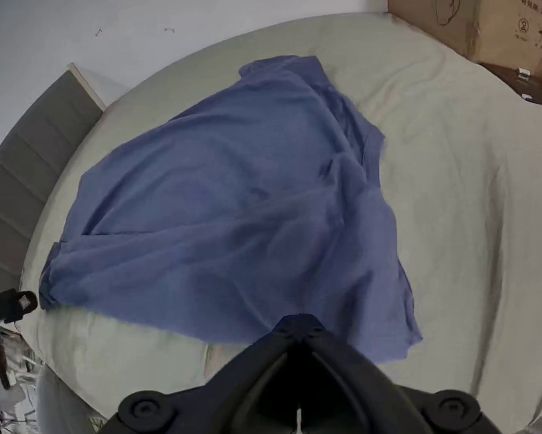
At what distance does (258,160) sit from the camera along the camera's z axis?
246mm

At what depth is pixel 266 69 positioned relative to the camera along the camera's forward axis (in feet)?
0.994

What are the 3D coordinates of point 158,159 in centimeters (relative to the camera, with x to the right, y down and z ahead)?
(-17.0, -8.6, 30.5)

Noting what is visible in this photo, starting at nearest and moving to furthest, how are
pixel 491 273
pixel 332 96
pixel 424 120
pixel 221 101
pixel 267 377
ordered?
pixel 267 377 < pixel 491 273 < pixel 424 120 < pixel 332 96 < pixel 221 101

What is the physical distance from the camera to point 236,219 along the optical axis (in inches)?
8.40

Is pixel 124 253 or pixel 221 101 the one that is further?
pixel 221 101

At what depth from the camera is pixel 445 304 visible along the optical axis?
0.405ft

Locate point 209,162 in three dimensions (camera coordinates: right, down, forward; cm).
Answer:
(-7.7, -6.7, 26.8)

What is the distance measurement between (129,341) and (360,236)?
0.266m

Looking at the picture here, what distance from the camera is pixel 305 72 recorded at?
0.283 metres

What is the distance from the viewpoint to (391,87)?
0.267 m

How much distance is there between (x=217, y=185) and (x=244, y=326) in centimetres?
15.1

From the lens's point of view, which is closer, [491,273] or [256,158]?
[491,273]

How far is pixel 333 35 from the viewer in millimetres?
450

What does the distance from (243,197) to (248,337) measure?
0.135 metres

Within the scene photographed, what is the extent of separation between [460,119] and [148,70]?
1.238m

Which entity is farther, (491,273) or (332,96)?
(332,96)

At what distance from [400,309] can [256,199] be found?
0.165 metres

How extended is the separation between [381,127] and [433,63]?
0.885 feet

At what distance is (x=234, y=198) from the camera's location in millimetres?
233

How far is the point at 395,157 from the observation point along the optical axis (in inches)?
8.00

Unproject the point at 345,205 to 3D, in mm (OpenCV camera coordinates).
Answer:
(66, -11, 190)

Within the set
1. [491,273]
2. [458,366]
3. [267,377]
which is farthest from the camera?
[491,273]
